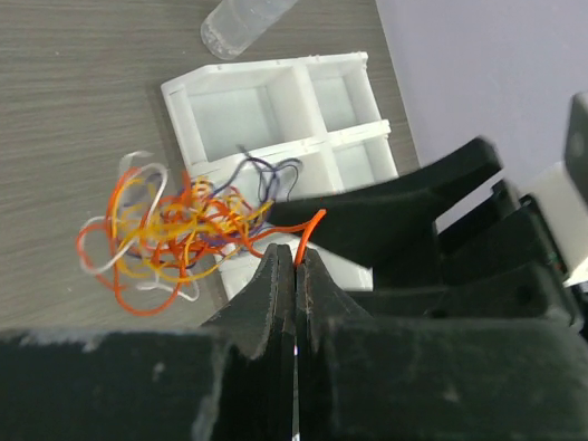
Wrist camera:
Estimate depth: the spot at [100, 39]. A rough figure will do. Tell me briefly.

522 millimetres or so.

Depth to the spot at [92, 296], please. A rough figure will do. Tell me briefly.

Its depth is about 486 millimetres.

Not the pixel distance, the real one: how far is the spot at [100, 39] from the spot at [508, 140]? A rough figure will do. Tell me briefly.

649 millimetres or so.

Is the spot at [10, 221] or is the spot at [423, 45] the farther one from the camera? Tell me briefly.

That's the spot at [423, 45].

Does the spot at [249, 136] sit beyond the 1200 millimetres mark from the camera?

No.

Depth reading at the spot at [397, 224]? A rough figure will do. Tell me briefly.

About 235 millimetres.

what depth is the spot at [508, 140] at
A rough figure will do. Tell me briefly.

Roughly 744 millimetres.

